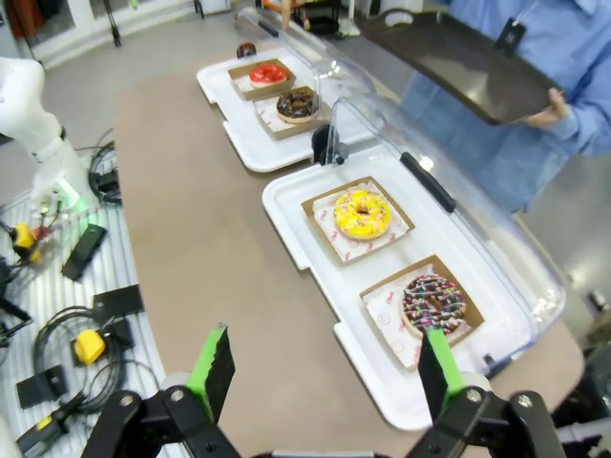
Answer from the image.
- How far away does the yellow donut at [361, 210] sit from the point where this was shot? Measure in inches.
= 21.8
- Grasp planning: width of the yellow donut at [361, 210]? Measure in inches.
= 3.6
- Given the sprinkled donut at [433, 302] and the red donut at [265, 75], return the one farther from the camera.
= red donut
